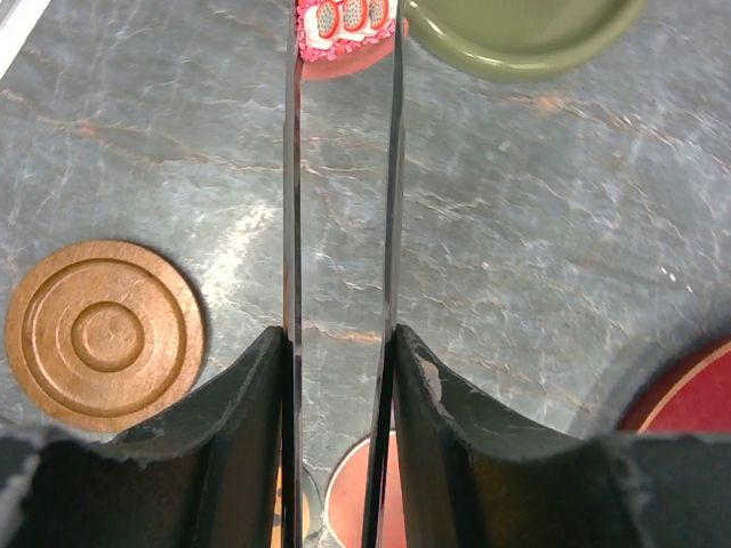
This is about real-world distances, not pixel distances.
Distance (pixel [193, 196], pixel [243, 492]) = 23.1 centimeters
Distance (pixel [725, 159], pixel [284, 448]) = 33.1 centimeters
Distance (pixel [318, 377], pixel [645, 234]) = 22.1 centimeters
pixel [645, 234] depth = 31.2 centimeters
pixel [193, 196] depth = 27.9 centimeters
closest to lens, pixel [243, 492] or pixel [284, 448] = Pixel [243, 492]
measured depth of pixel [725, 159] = 31.5 centimeters
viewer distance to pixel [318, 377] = 29.4 centimeters
